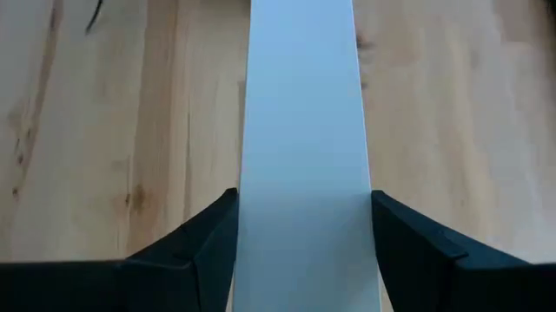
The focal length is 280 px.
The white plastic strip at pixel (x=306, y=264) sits 1.0 inches from the gripper's fingertips.
